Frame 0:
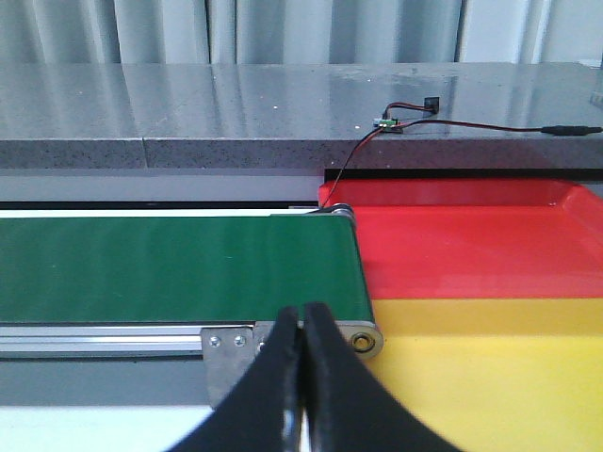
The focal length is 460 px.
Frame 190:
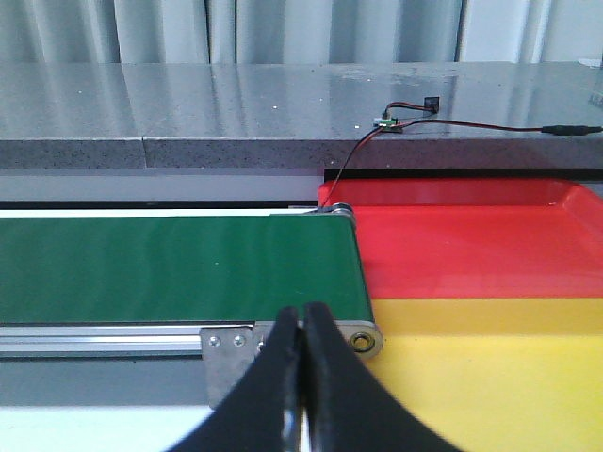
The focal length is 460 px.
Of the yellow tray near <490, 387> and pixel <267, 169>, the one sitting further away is pixel <267, 169>.
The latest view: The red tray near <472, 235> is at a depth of 526 mm.
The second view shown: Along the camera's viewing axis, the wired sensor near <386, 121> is 594 mm out.
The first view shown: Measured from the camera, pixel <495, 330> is 376 mm away.
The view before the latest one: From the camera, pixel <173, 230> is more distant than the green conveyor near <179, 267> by 54 mm.
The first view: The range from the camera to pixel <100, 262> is 360 mm.
